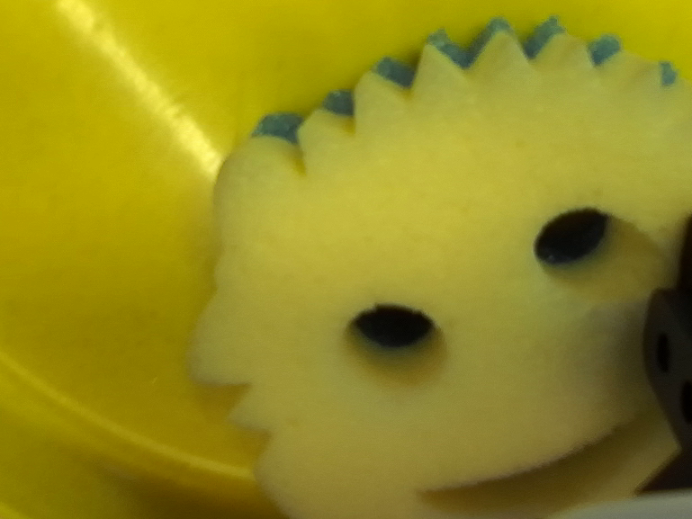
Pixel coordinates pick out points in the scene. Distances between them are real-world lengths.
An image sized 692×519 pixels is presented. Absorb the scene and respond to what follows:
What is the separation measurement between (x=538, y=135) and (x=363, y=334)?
4.8 cm

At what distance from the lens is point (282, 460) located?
17.3cm

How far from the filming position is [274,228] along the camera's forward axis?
158mm

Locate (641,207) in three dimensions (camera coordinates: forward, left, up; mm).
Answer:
(150, -46, 8)

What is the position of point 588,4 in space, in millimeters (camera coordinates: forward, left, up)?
(178, -45, 47)

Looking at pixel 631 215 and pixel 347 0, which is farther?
pixel 347 0

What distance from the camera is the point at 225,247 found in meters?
0.16

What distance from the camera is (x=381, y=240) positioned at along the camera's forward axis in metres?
0.16

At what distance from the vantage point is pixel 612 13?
0.584 ft

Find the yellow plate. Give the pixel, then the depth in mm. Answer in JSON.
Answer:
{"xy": [37, 149], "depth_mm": 194}

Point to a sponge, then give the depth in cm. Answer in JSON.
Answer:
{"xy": [470, 276], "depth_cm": 15.7}

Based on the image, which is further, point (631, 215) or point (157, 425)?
point (157, 425)

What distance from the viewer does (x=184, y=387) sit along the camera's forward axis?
206 millimetres

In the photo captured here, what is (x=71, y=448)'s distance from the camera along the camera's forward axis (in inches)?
7.91

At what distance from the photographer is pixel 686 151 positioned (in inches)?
5.75

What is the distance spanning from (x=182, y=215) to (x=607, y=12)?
0.298 ft

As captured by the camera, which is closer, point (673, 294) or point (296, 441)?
point (673, 294)

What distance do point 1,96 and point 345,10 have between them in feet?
0.23

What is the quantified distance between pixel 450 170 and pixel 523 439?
50mm
